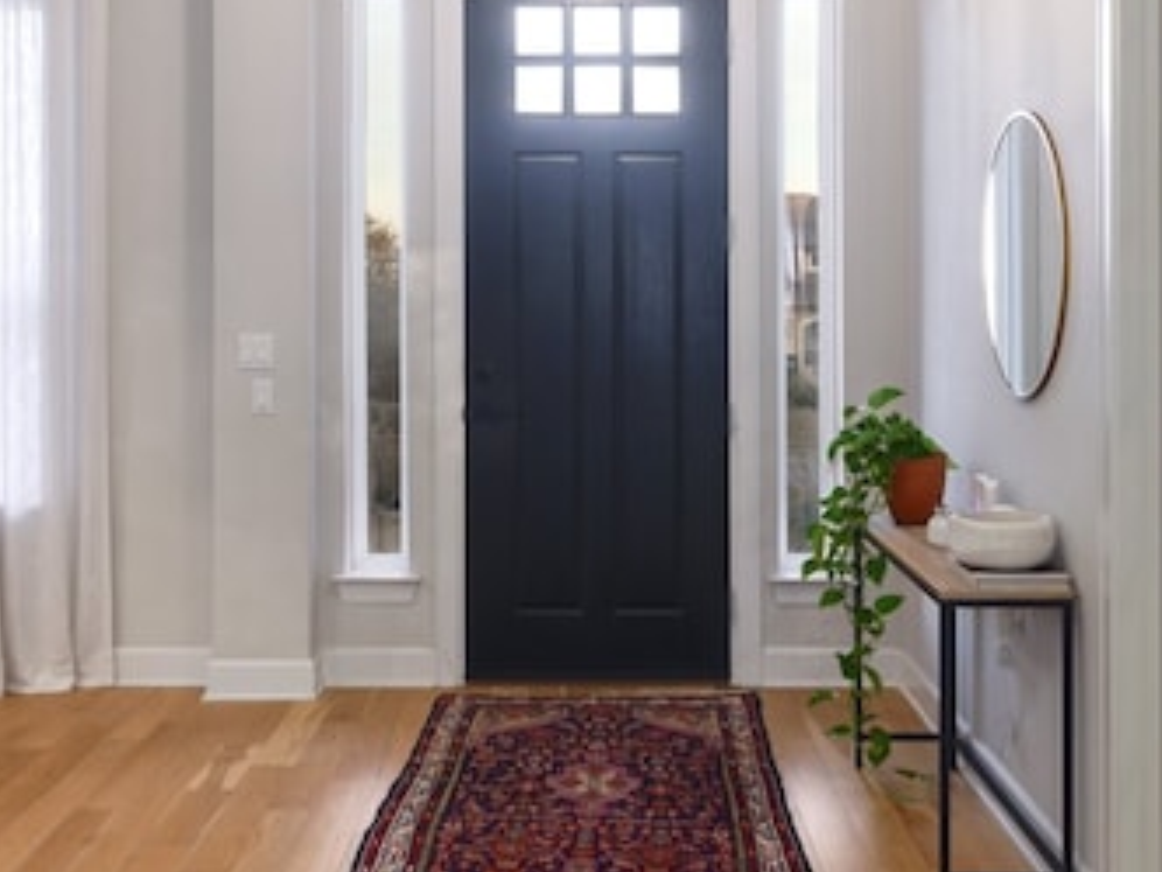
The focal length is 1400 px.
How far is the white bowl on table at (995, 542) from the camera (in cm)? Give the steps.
Edges: (945, 538), (1058, 538)
Real size ≈ 24.7 cm
Apparent size = 1058 − 945 = 113 px
Distance from the camera = focal length × real size ÷ apparent size = 1400 × 24.7 ÷ 113 = 306.0 cm
